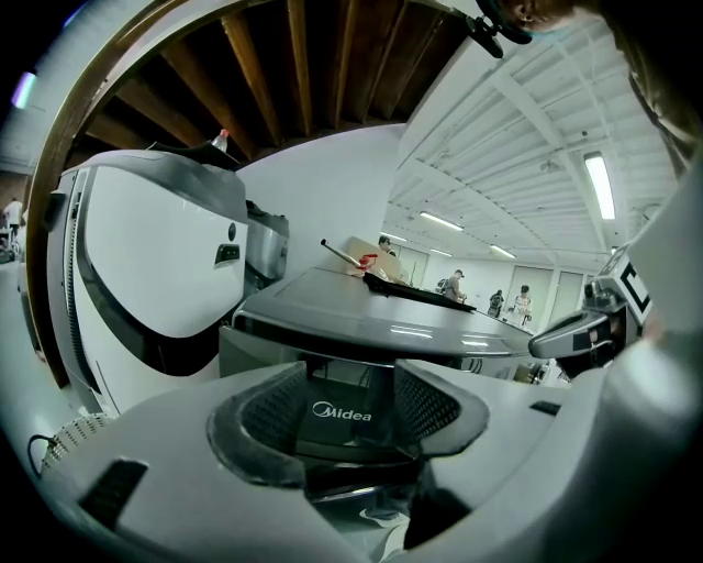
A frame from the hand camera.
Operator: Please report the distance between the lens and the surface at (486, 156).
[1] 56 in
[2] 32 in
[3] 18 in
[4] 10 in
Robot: [1]
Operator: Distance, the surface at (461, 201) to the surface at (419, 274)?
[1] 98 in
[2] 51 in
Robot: [1]
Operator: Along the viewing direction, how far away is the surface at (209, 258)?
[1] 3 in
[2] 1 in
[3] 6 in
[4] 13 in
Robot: [4]
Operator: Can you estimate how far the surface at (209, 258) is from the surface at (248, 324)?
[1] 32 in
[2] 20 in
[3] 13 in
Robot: [3]
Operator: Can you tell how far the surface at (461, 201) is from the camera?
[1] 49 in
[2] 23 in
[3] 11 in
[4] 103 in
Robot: [4]
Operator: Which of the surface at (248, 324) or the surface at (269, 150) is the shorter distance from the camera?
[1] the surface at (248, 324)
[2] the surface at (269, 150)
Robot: [1]
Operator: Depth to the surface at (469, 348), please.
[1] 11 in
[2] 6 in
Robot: [2]
